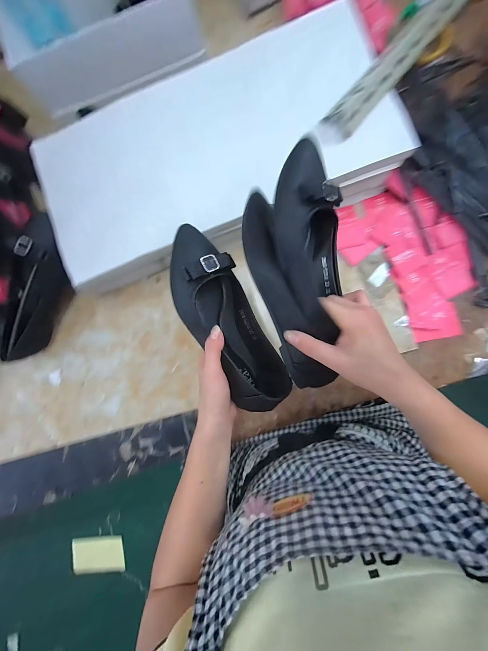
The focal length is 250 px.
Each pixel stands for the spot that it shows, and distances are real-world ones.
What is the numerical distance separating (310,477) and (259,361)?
144 mm

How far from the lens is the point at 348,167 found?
0.359m

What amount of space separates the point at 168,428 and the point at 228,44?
2.396ft

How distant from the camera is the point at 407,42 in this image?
1.171 feet

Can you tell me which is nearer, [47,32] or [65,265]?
[65,265]

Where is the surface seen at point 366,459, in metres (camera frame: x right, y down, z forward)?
(0.127, 0.139, 0.263)

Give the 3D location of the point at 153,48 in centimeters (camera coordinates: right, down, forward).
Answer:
(-16.5, -50.6, 46.5)

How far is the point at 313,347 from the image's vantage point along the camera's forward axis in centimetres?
26.3

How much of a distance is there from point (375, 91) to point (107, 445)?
2.334 feet

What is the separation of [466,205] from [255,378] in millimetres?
428

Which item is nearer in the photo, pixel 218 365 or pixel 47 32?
pixel 218 365

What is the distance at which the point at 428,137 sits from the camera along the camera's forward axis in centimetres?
41.6

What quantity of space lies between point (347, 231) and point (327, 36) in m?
0.283

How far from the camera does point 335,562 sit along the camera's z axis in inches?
7.88

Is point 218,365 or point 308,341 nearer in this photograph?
point 308,341

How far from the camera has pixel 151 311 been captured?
0.472m

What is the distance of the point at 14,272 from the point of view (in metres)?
0.427

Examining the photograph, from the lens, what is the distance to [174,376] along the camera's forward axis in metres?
0.458

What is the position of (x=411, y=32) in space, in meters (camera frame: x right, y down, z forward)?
(0.234, -0.411, 0.356)

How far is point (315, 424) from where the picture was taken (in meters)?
0.434

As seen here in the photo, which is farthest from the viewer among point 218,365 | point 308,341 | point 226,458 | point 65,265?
point 65,265

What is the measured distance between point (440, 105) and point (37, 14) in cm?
74.3

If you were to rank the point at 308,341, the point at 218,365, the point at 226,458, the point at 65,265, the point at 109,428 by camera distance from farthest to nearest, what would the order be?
the point at 109,428 → the point at 65,265 → the point at 226,458 → the point at 218,365 → the point at 308,341
